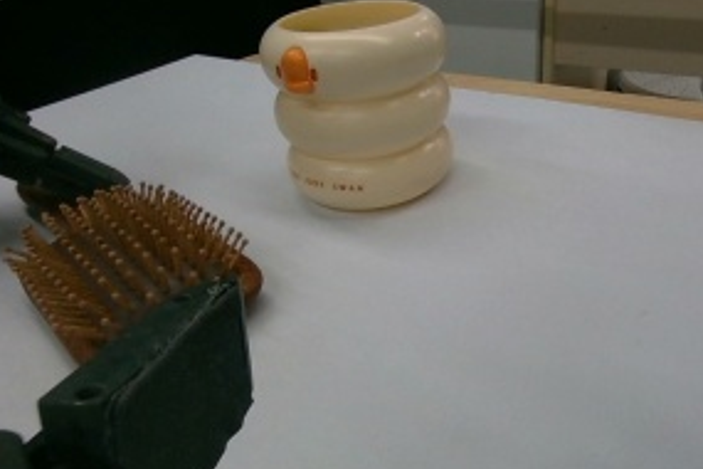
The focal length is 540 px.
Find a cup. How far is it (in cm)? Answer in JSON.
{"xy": [351, 53], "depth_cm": 26.1}
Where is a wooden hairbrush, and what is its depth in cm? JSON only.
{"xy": [136, 248], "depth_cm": 24.5}
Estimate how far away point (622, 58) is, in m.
1.382
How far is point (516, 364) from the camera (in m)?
0.211
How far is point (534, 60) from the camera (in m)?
1.473
